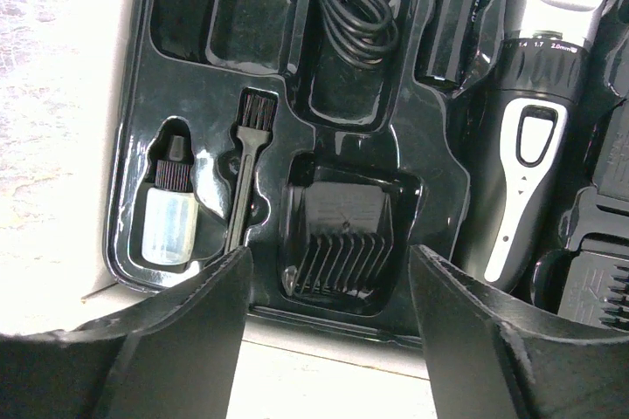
- Sorting the image centre and the silver-and-black hair clipper by x ascending, which comes first, the centre or the object? Format: JSON
- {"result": "the centre"}
- With 12 o'clock as straight ahead, which is closer to the direction of the silver-and-black hair clipper for a viewer in front of the camera looking back at it: 9 o'clock or 3 o'clock? Format: JSON
- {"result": "9 o'clock"}
